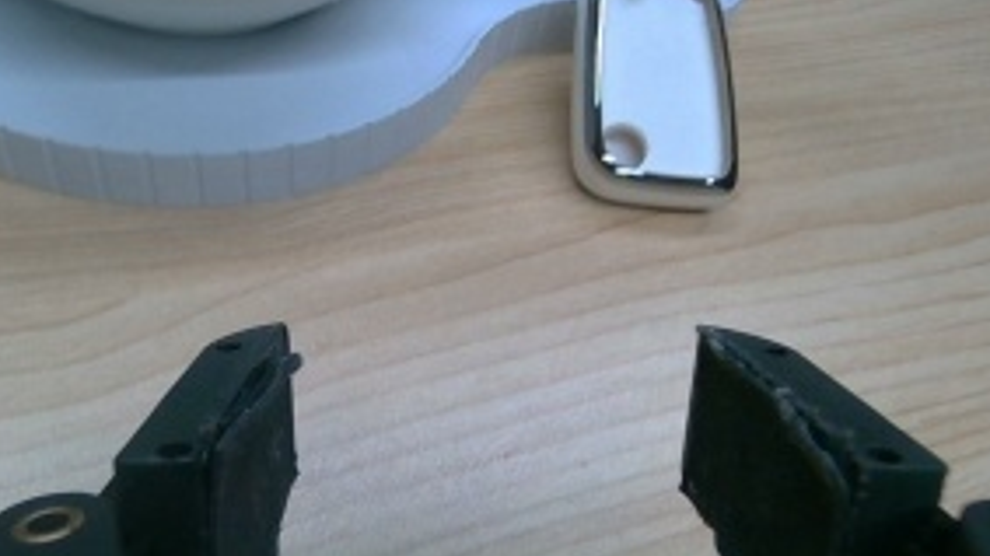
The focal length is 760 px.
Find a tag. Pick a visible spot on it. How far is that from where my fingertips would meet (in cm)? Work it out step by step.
Where the fingertips would meet: pixel (489, 383), depth ≈ 11.2 cm
Tag: pixel (655, 89), depth ≈ 19.0 cm
Ahead = object depth − fingertip depth = 19.0 − 11.2 = 7.8 cm
Right of the fingertips ≈ 5.0 cm
Down from the fingertips ≈ -6.9 cm
Distance = √(ahead² + right² + down²) = √(7.8² + 5.0² + (-6.9)²) = 11.6 cm
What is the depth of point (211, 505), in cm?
7.1
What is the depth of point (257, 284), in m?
0.161
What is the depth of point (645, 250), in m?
0.185
